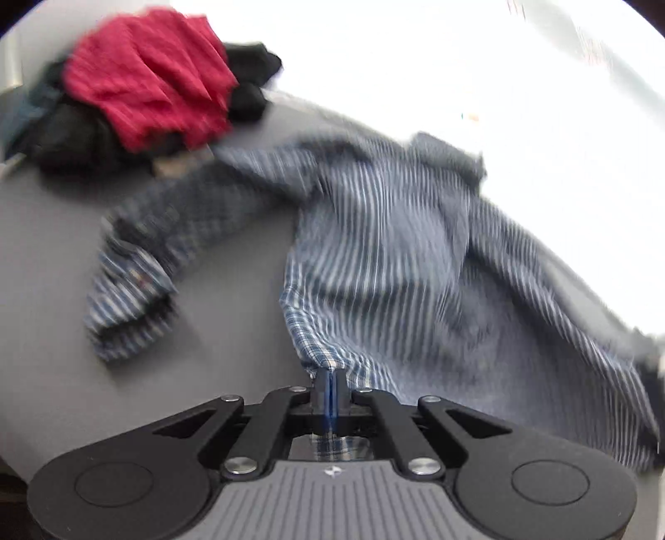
Q1. The spot at pixel column 495, row 109 is less than 32 in from camera, true? Write 1 for yes and 0 for no.
A1. 1

Q2. Kindly provide the distance between the spot at pixel column 294, row 393 and the spot at pixel column 350, row 63. I need it in inches. Roughly is fine.
A2. 22 in

Q3. Where along the depth axis is the spot at pixel column 177, row 288, counting from the camera? I need it in inches. Roughly is fine.
A3. 8 in

Q4. Depth of the spot at pixel column 301, row 392 from the viewer? I need it in inches. Roughly is fine.
A4. 4 in

Q5. I want to know how far the spot at pixel column 179, row 387 is from the camera. I need it in inches. Roughly is fine.
A5. 7 in

Q6. The spot at pixel column 350, row 63 — depth? I need it in inches. Roughly is fine.
A6. 17 in

Q7. How far back from the lens is the spot at pixel column 325, row 401? I need it in inches. Roughly is fine.
A7. 4 in

